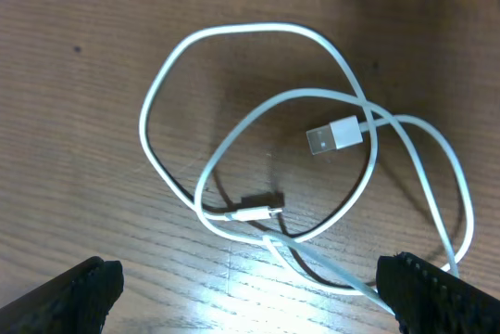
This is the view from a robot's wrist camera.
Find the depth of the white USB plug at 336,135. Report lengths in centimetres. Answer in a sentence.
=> The estimated depth of the white USB plug at 336,135 from the camera is 15.2cm.
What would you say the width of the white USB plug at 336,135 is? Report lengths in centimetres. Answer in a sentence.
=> For the white USB plug at 336,135, the width is 1.4cm.
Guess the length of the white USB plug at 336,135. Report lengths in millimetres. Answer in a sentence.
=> The longest measurement of the white USB plug at 336,135 is around 25mm.
